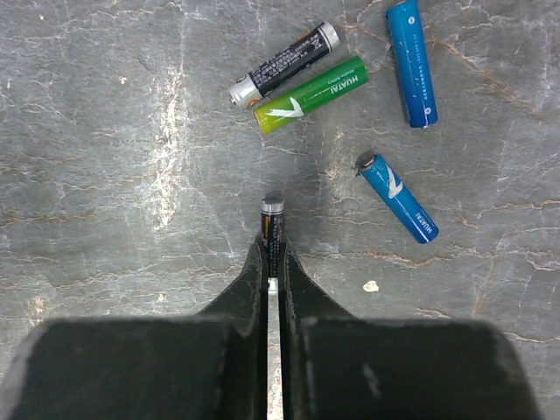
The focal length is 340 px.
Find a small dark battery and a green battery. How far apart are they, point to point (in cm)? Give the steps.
Small dark battery: pixel (273, 203), depth ≈ 13.7 cm
Green battery: pixel (346, 76), depth ≈ 11.9 cm
Gap in the image plane ≈ 5.1 cm
Depth gap = 13.7 − 11.9 = 1.8 cm
Distance = √(gap in the image plane² + depth gap²) = √(5.1² + 1.8²) = 5.4 cm
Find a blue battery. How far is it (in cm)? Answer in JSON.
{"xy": [405, 22], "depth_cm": 11.4}
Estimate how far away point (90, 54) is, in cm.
12.7
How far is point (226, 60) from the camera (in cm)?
12.7
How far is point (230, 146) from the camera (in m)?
0.138
